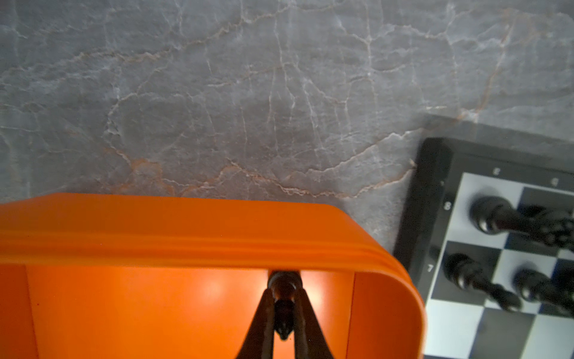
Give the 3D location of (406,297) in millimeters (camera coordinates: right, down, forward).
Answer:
(38, 34, 63)

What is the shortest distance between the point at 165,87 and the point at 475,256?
0.592 ft

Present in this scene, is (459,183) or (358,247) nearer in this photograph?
(358,247)

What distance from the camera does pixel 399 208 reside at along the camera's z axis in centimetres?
11.6

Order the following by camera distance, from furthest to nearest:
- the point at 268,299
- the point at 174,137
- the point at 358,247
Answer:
the point at 174,137 → the point at 268,299 → the point at 358,247

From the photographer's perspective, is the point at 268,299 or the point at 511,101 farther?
the point at 511,101

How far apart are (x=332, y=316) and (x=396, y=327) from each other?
0.186ft

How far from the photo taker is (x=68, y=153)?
0.11m

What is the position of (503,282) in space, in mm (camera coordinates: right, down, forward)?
(117, 50, 108)

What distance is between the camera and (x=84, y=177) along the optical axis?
0.353 ft

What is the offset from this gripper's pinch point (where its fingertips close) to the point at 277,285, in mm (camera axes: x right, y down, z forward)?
(-3, -1, 10)

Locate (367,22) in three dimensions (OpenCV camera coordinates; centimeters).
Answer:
(4.2, -7.6, 10.2)

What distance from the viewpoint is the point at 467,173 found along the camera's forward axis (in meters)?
0.10

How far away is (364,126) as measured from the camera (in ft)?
0.36

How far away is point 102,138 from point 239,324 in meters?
0.12

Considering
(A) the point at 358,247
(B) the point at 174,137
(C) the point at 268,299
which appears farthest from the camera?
(B) the point at 174,137

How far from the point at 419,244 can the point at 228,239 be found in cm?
9.9

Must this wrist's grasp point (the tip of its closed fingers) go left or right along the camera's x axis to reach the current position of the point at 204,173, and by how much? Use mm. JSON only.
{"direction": "left", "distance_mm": 43}

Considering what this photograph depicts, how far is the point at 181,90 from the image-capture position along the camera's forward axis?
103mm

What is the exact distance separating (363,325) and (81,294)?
15.6 centimetres

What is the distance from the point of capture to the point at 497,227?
9.5 centimetres

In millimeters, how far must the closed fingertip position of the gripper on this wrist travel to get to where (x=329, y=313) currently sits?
44

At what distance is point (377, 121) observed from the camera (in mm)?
109

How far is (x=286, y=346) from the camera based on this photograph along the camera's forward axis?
0.12 m

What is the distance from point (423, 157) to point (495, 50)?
64 millimetres

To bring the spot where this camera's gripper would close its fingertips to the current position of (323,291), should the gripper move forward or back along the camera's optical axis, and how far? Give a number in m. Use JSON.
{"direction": "forward", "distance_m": 0.024}
